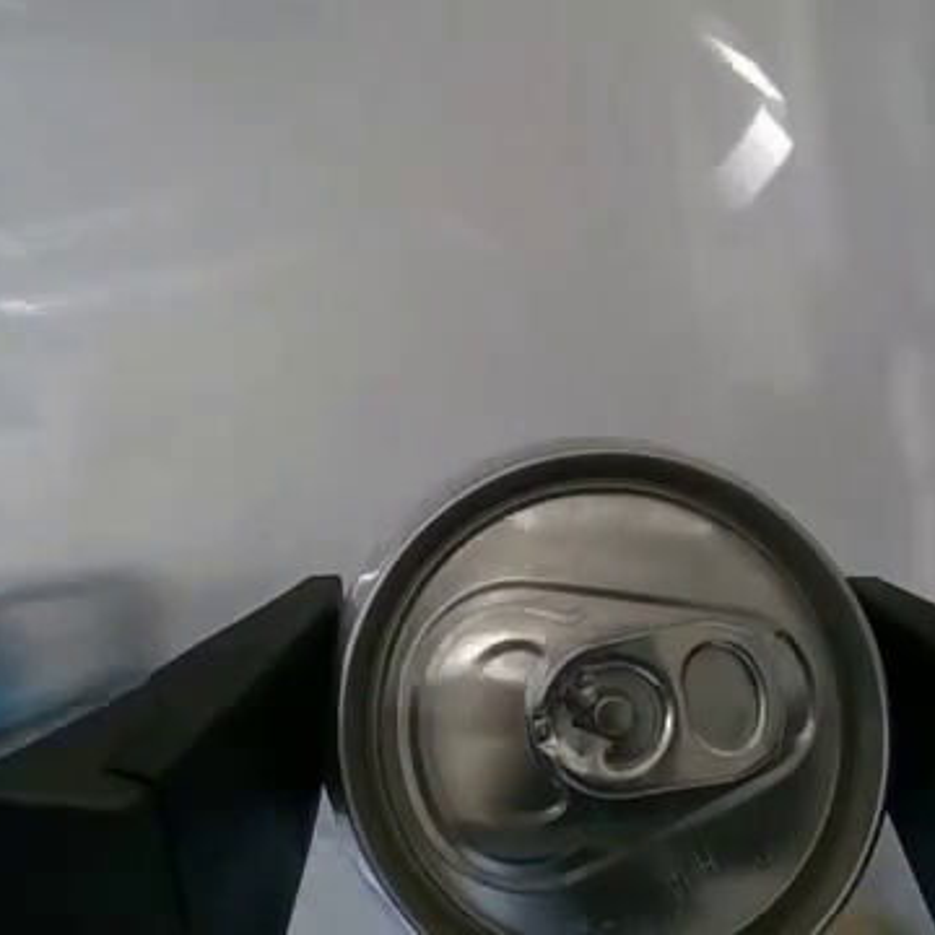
Operator: Give the straight-line distance between the blue-and-yellow can seen at (x=609, y=699) and the tool tip. (Unit: mm) A rough figure will do. Answer in JSON.
Robot: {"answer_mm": 25}
